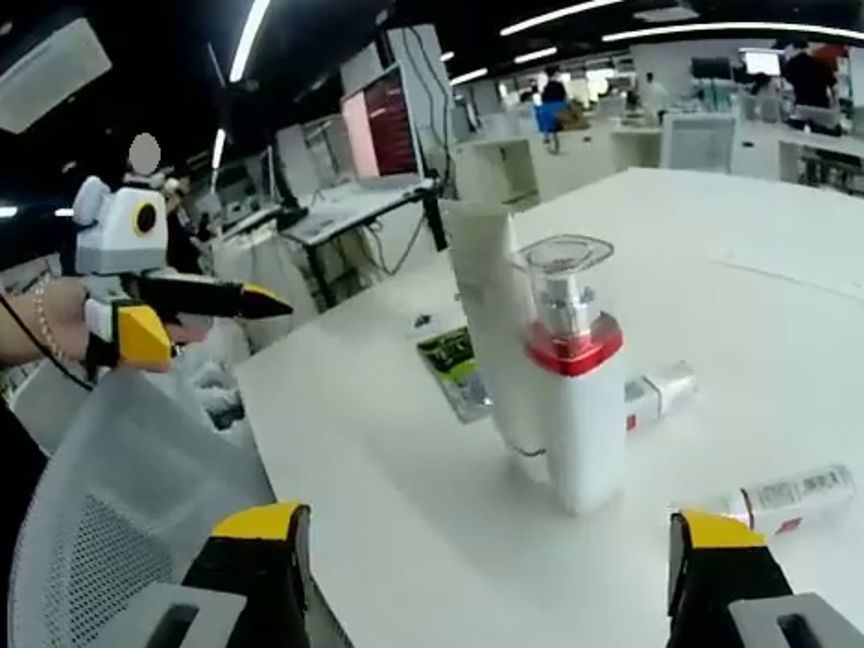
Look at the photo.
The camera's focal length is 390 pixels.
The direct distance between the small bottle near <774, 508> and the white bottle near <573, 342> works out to 15.7 cm.
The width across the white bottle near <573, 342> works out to 4.2 cm.
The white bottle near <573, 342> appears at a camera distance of 16.2 cm.
